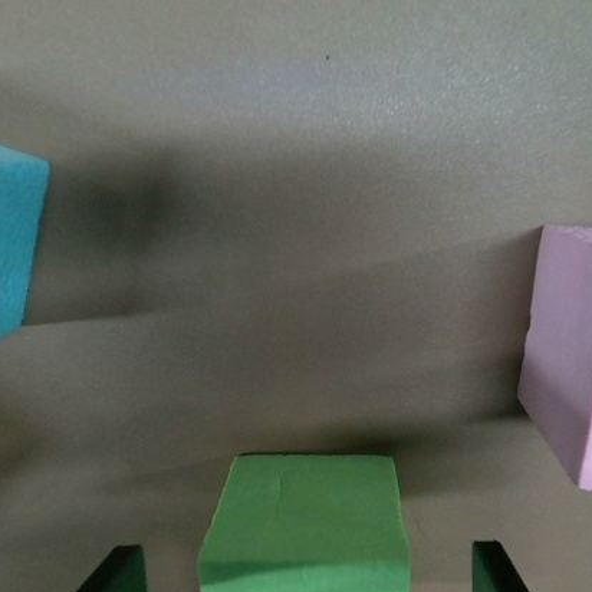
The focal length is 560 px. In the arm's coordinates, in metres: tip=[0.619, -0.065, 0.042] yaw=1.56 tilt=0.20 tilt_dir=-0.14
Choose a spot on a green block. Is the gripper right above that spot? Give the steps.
Green block: at (305, 582)
Going straight down, the gripper lands at: (309, 549)
Gap right in the picture ~ 0.000 m
Gap up in the picture ~ -0.003 m
Picture right, in the arm's axes = (cos(yaw), sin(yaw)) = (cos(1.56), sin(1.56)) = (0.011, 1.000)
Picture up, in the arm's axes = (-sin(yaw), cos(yaw)) = (-1.000, 0.011)
Move = gap right * picture right + gap up * picture up = 0.000 * (0.011, 1.000) + (-0.003) * (-1.000, 0.011) = (0.003, 0.000) m
Target = tip + move = (0.619, -0.065) + (0.003, 0.000) = (0.622, -0.065) m
Distance to move = sqrt(0.003**2 + 0.000**2) = 0.003 m
Lined up (within 0.02 m)? 0.003 < 0.02, so yes
